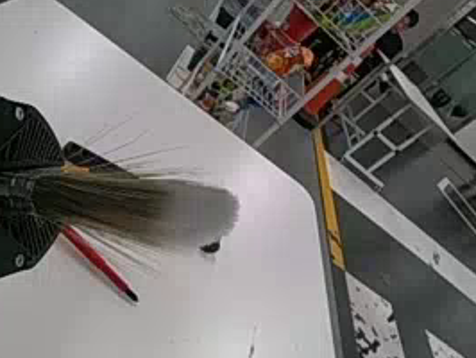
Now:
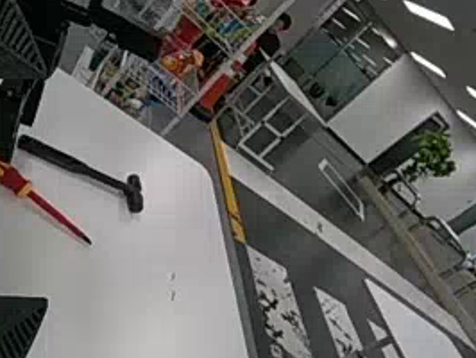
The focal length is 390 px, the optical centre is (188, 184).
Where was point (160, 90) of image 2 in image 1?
[259, 92]
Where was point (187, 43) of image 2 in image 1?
[295, 41]
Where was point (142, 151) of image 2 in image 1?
[230, 163]
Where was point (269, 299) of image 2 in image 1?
[368, 339]
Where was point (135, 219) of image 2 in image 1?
[209, 260]
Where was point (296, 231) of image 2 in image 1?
[406, 261]
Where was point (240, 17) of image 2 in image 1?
[366, 4]
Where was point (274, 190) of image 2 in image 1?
[383, 210]
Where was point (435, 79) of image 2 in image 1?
out of view
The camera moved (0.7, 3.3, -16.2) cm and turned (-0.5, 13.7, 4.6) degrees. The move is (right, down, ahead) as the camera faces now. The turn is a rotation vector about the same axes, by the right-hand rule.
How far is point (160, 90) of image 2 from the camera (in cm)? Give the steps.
In image 1: (259, 92)
Lens distortion: small
Without the rotation = (259, 92) rotated by (0.5, -13.7, -4.6) degrees = (157, 88)
Parallax in x = 157 - 160 = -3 px, too small to triangulate
Estimated depth ≈ 137.9 cm
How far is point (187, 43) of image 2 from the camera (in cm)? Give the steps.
In image 1: (295, 41)
Lens distortion: small
Without the rotation = (295, 41) rotated by (0.5, -13.7, -4.6) degrees = (188, 38)
Parallax in y = 38 - 43 = -5 px, too small to triangulate
Estimated depth ≈ 164.8 cm
